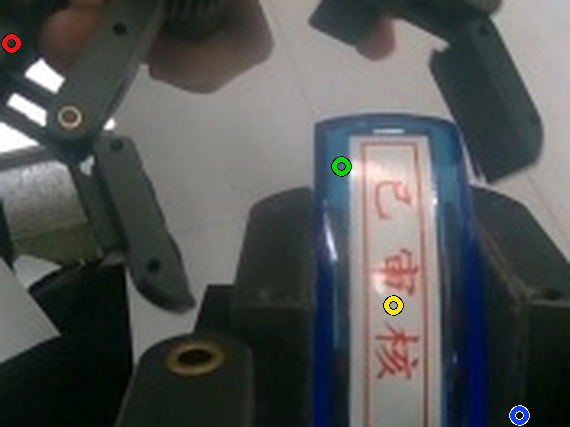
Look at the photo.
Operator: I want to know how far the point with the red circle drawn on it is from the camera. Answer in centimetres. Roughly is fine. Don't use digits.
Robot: fifteen centimetres
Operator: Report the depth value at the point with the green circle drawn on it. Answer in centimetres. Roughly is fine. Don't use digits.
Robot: ten centimetres
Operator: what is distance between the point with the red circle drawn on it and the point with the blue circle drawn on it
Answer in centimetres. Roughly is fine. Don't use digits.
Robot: thirteen centimetres
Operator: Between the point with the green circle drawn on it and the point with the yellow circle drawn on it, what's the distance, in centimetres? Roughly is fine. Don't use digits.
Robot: two centimetres
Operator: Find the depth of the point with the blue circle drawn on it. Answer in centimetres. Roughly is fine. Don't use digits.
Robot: eight centimetres
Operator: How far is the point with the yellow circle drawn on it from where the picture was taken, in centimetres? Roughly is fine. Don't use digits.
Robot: nine centimetres
